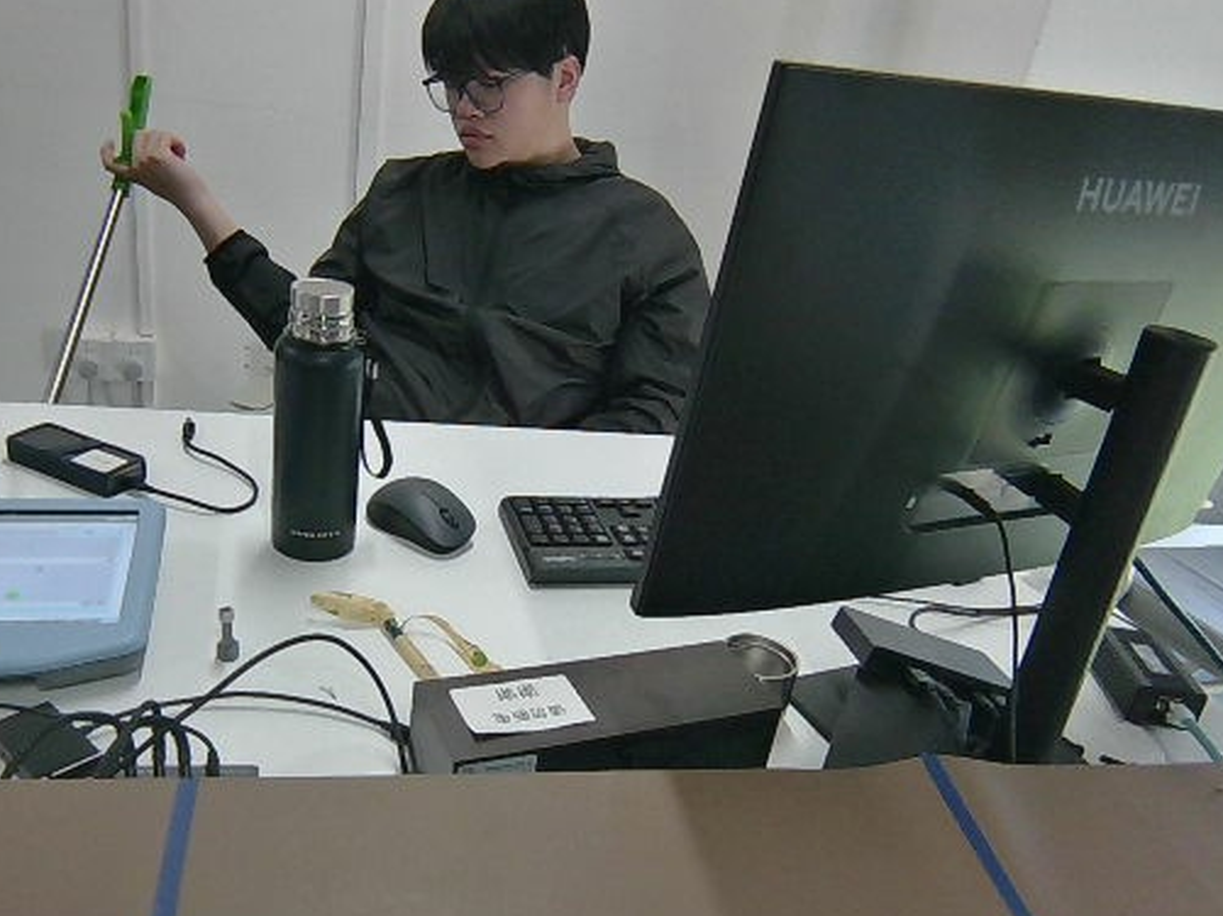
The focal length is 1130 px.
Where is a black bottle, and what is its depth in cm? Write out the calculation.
Position in the image: (321, 362)
Endpoints: (316, 558), (321, 280)
Size in the image = sqrt((321 - 316)**2 + (558 - 280)**2) = 278 px
True size ~ 22.7 cm
Depth = focal length * true size / size in the image = 1130 * 22.7 / 278 = 92.3 cm
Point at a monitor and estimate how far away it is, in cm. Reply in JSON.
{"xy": [955, 252], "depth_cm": 60.8}
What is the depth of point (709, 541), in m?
0.658
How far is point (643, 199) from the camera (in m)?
1.528
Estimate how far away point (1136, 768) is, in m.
0.660
